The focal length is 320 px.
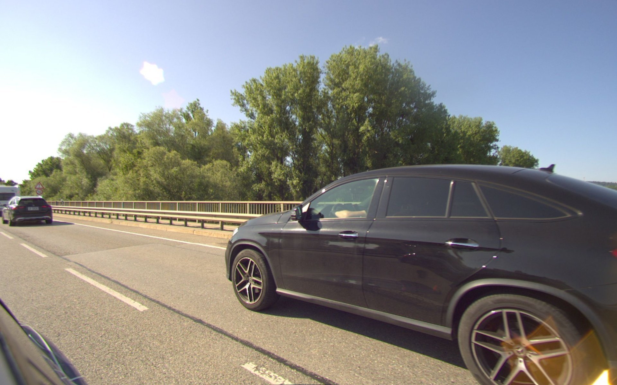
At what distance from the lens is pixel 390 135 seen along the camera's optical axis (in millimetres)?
59120

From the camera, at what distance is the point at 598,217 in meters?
2.01

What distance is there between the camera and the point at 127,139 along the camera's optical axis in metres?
56.1

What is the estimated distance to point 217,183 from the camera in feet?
95.2

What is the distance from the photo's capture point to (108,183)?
50059 millimetres

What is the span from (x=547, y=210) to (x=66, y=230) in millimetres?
20188

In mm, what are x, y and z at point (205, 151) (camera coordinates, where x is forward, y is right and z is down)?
(41938, -12814, -5063)

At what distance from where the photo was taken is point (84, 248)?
9.97 metres

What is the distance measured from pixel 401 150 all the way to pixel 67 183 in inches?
2189

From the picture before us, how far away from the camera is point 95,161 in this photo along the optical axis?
181 ft

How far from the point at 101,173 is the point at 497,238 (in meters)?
64.7

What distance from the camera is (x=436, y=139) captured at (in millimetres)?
63342

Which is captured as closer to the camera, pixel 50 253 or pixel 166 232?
pixel 50 253

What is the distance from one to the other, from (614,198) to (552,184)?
318 mm

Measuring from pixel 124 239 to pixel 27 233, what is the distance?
24.5 ft

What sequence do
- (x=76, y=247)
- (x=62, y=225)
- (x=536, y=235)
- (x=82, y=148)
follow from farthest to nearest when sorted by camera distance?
(x=82, y=148) > (x=62, y=225) > (x=76, y=247) > (x=536, y=235)

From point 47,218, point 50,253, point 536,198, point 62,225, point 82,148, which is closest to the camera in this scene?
point 536,198

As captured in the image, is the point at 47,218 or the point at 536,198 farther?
the point at 47,218

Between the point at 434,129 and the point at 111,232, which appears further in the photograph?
the point at 434,129

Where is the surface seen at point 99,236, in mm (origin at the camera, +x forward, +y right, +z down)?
(13145, -8370, 1809)

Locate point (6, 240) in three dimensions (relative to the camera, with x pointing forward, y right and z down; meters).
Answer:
(12.49, -11.58, 1.87)

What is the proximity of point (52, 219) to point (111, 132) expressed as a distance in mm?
42493

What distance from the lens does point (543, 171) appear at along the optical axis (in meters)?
2.25
